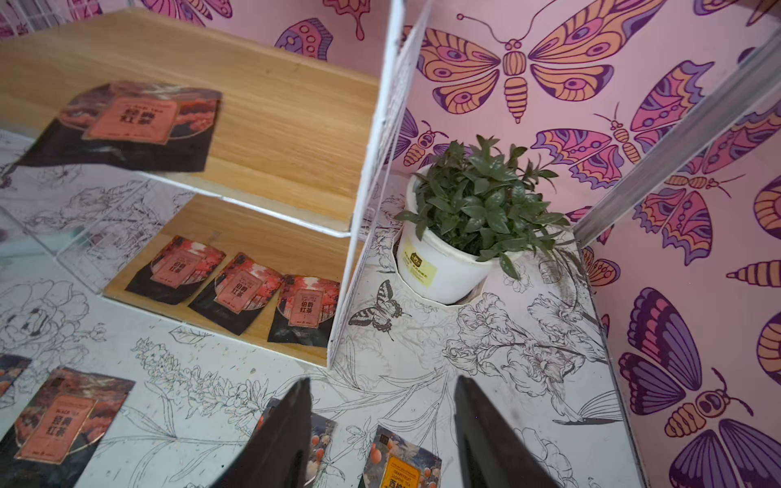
Does shifting the gripper rightward move it away from the yellow label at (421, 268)? -> No
In camera-relative terms, what left/right, up/down and forward/back movement carries the yellow label at (421, 268) to the position of the potted plant at (476, 217)? Report lengths in mm. -> 40 right, then 57 up, then 103 back
